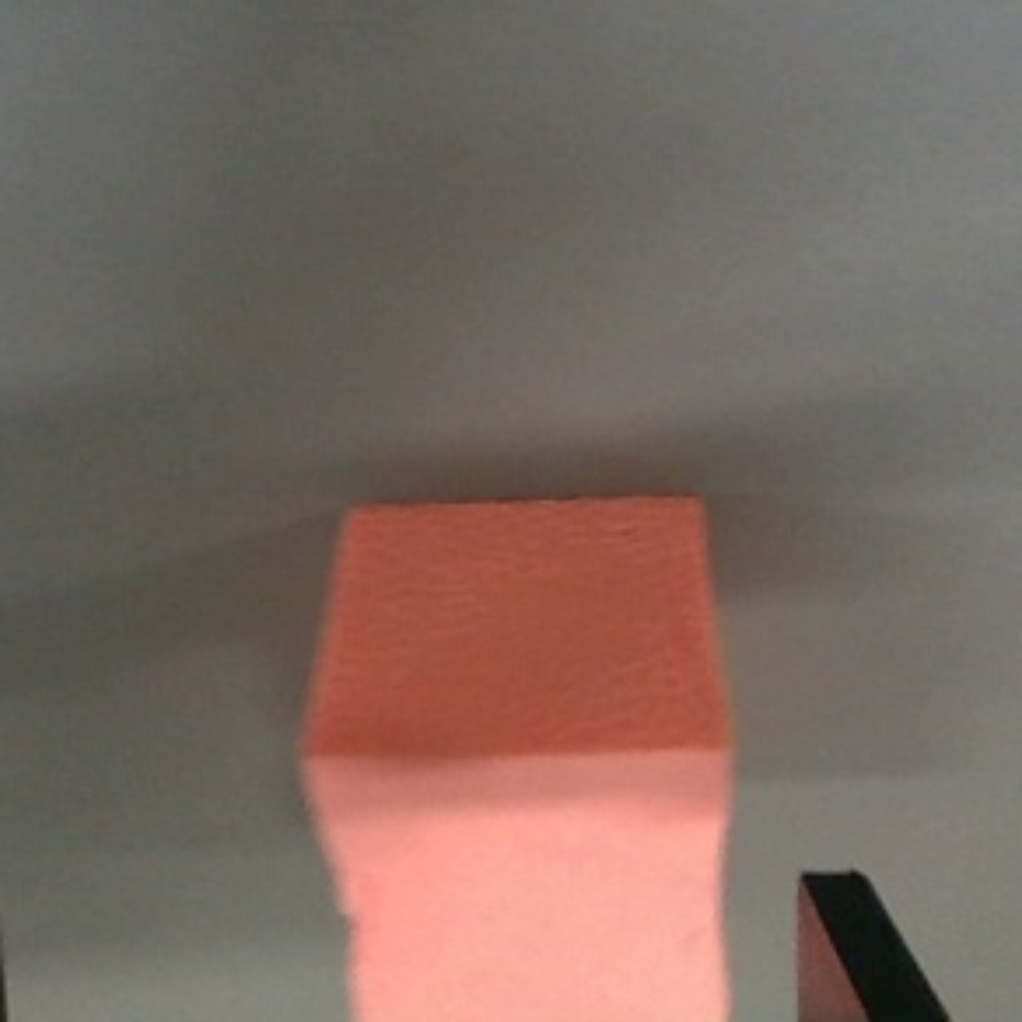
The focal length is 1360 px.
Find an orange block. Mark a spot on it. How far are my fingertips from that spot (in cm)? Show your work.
Where the fingertips would meet: at (402, 904), depth ≈ 16.4 cm
Orange block: at (519, 736), depth ≈ 19.5 cm
Ahead = object depth - fingertip depth = 19.5 - 16.4 = 3.1 cm
Right of the fingertips ≈ 1.5 cm
Down from the fingertips ≈ -1.3 cm
Straight-line distance = √(ahead² + right² + down²) = √(3.1² + 1.5² + (-1.3)²) = 3.7 cm
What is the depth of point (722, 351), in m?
0.230
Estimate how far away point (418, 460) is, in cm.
24.3
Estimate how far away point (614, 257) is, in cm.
22.1
